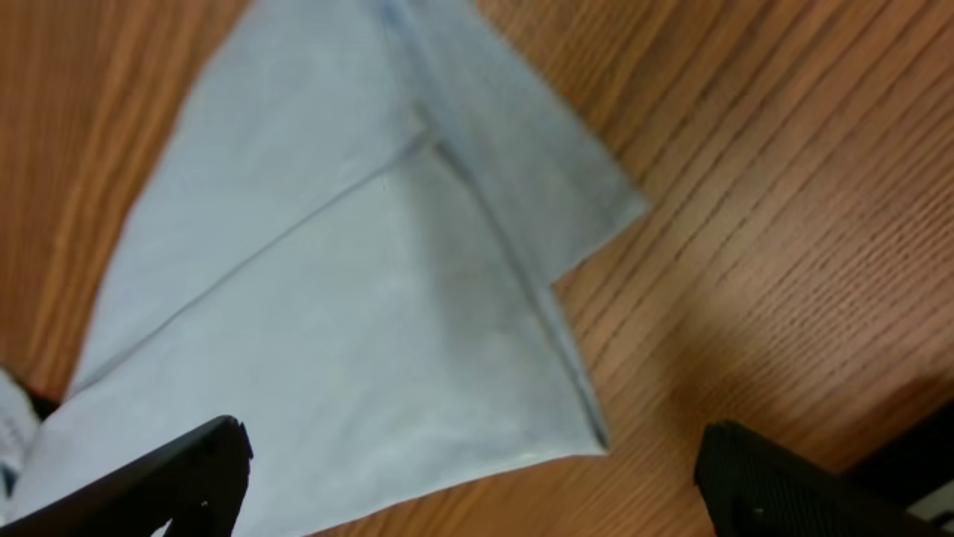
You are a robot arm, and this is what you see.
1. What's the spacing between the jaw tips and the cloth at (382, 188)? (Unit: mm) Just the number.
122
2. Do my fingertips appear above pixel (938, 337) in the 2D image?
no
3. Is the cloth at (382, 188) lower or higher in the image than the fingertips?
higher
